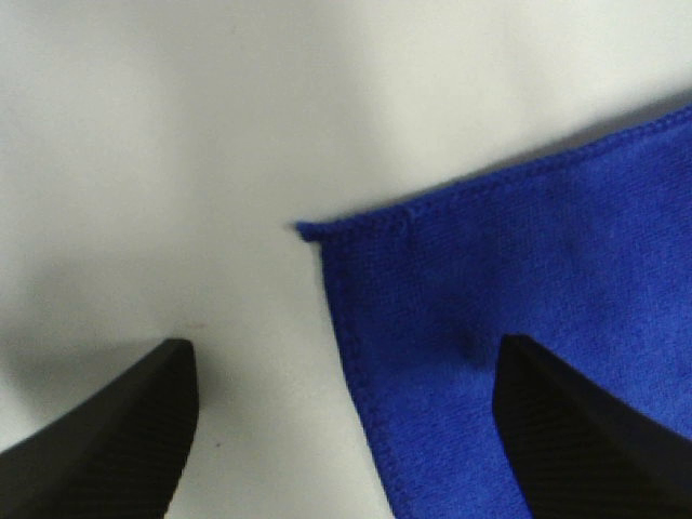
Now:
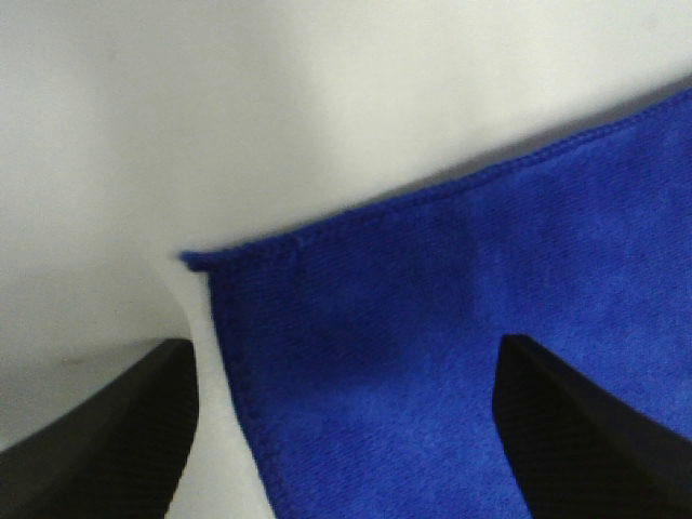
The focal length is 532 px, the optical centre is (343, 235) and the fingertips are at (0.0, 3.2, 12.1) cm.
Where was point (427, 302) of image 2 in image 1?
[538, 277]
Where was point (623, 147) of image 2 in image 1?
out of view
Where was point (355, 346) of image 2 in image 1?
[465, 319]
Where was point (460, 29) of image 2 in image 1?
out of view
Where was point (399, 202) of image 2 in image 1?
[511, 173]
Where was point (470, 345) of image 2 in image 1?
[581, 323]
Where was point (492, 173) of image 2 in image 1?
[612, 142]
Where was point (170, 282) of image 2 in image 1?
[278, 253]
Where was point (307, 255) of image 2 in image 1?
[418, 227]
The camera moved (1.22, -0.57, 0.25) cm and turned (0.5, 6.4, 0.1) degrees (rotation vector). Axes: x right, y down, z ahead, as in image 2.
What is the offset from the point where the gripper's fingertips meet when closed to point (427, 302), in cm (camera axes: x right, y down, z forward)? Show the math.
Match in image 1: (538, 277)
Lens distortion: small
Without the rotation = (538, 277) rotated by (-0.5, -6.4, -0.1) degrees = (473, 280)
Parallax in x = 473 - 427 = 46 px
Pixels from centre = 473 - 343 = 130 px
Depth = (focal length * move right - pixels from centre * move ahead) / parallax = (532 * 1.22 - 130 * 0.25) / 46 = (649.04 - 32.5) / 46 = 616.54 / 46 = 13.4 cm
Right of the camera = (x - centre x) * depth / focal length = (427 - 343) * 13.4 / 532 = 2.1 cm
Down from the camera = (y - centre y) * depth / focal length = (302 - 235) * 13.4 / 532 = 1.7 cm
Offset = (right, down, depth) - fingertips = (2.1, 1.7, 13.4) - (0.0, 3.2, 12.1) = (2.1, -1.5, 1.3) cm
If I closed now, would that point be between the fingertips? no
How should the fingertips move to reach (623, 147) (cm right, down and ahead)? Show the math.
Match in image 1: out of view, so can't triangulate
Estimated depth ≈ 14.7 cm
Right of the camera = (x - centre x) * depth / focal length = (623 - 343) * 14.7 / 532 = 7.7 cm
Down from the camera = (y - centre y) * depth / focal length = (147 - 235) * 14.7 / 532 = -2.4 cm
Offset = (right, down, depth) - fingertips = (7.7, -2.4, 14.7) - (0.0, 3.2, 12.1) = (7.7, -5.6, 2.6) cm
If I closed now, would that point be between the fingertips? no
